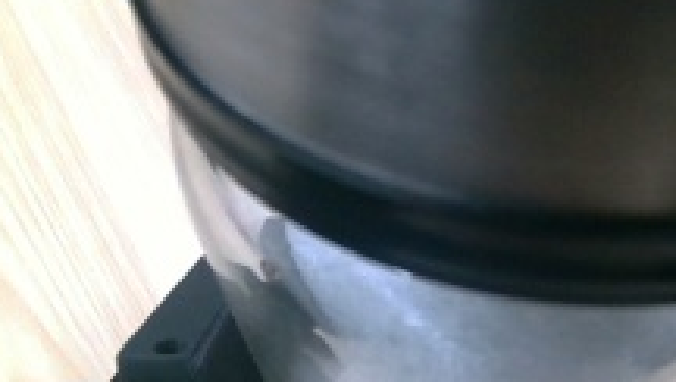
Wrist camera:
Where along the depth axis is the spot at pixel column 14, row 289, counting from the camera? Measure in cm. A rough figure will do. about 20 centimeters
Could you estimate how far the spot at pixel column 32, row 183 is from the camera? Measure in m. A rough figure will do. about 0.23 meters
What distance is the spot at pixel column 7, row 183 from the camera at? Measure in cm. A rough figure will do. about 23 centimeters
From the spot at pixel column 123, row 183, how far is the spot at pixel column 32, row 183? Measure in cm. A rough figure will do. about 3 centimeters
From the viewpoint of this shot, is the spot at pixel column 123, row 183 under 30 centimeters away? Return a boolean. true
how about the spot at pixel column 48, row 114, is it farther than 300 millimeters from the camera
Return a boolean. false
